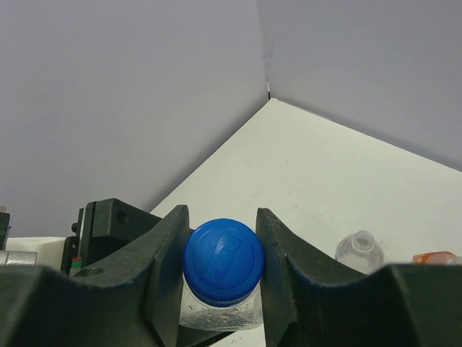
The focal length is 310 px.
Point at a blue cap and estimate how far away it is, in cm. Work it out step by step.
Pixel: (222, 253)
Endpoints: (223, 219), (223, 306)
Apparent span = 306 - 219 = 87 px
Real span ≈ 2.9 cm
Depth = focal length * real span / apparent span = 310 * 2.9 / 87 = 10.3 cm
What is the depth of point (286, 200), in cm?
74.0
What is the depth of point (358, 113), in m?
0.792
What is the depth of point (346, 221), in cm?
67.6
